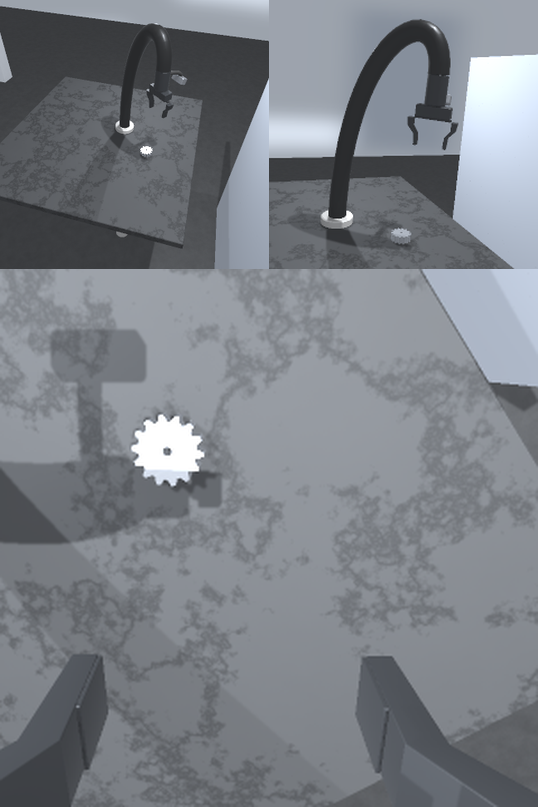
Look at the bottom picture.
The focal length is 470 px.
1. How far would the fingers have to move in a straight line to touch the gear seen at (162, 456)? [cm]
25.0cm
